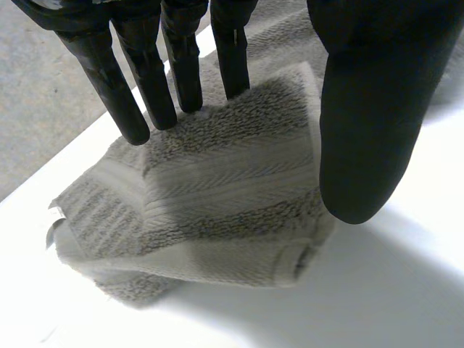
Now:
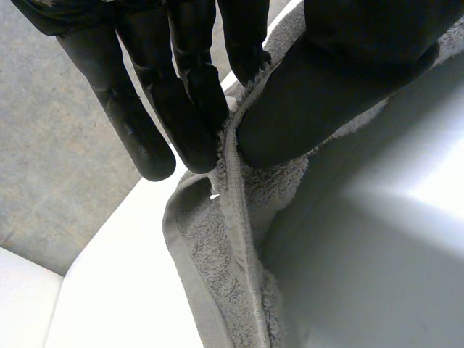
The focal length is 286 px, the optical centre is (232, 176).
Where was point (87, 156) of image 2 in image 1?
[6, 114]
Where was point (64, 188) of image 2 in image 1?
out of view
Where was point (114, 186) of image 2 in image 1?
[35, 150]
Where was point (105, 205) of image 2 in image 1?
[23, 168]
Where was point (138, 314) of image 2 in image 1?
[29, 276]
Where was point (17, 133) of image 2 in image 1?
out of view
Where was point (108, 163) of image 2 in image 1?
[30, 126]
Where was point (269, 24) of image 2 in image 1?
hidden
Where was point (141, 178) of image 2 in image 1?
[66, 146]
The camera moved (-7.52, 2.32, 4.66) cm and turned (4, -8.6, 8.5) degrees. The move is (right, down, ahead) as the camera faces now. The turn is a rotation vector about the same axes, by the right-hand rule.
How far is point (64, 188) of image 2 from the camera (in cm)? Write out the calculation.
In image 1: out of view, so can't triangulate
Depth by eye ~ 61.9 cm
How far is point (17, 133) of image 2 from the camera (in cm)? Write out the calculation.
In image 1: out of view, so can't triangulate
Depth by eye ~ 56.6 cm
